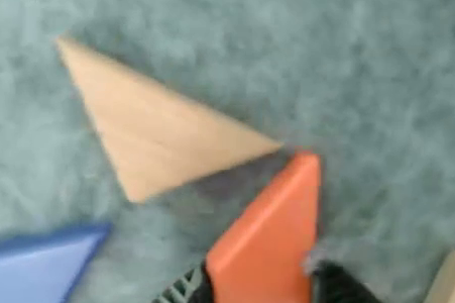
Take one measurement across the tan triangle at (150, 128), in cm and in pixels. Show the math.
Physical size ≈ 2.2 cm
Edges: (123, 186), (170, 90)
Apparent size = √((170 - 123)² + (186 - 90)²) = 107 px
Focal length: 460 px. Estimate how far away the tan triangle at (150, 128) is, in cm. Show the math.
Distance from the camera = focal length · physical size / apparent size = 460 · 2.2 / 107 = 9.5 cm
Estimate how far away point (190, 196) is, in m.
0.10
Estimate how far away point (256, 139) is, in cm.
9.3
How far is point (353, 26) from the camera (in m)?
0.09
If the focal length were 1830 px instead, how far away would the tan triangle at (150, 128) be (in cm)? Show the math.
Distance from the camera = focal length · physical size / apparent size = 1830 · 2.2 / 107 = 37.6 cm
